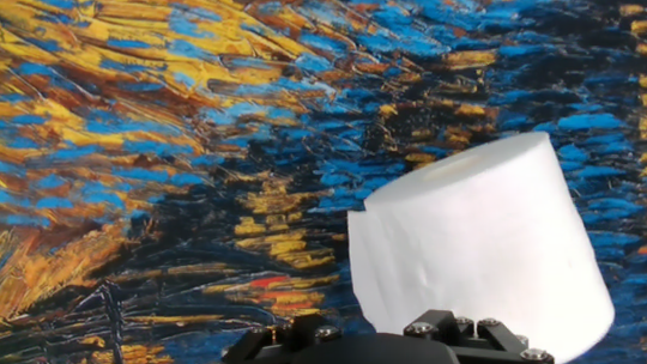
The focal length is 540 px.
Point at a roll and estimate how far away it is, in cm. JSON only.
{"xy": [470, 244], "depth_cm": 27.2}
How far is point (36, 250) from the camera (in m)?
0.370
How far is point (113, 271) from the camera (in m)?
0.373
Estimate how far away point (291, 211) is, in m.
0.371
